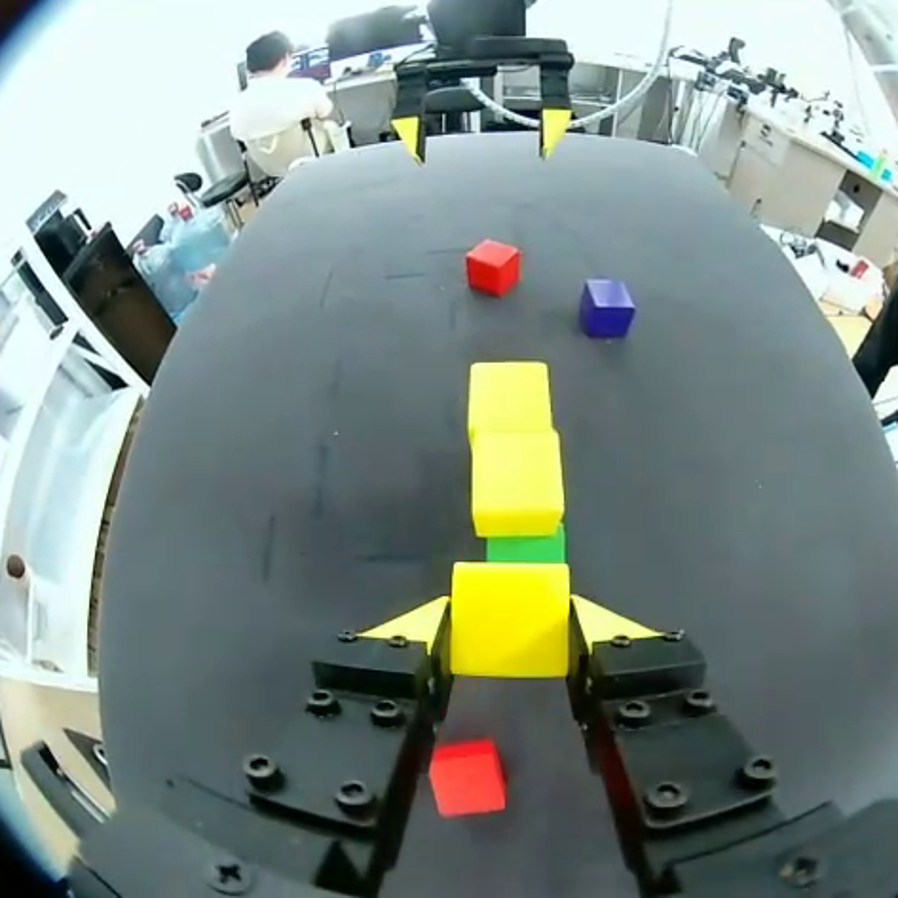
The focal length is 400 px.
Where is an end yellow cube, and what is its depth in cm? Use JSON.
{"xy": [509, 393], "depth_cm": 14.8}
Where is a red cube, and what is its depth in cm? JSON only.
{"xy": [492, 262], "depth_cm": 27.6}
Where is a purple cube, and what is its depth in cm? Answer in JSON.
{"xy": [606, 314], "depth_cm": 26.2}
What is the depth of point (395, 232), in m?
0.350
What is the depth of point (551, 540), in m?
0.153
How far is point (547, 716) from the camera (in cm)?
17.1
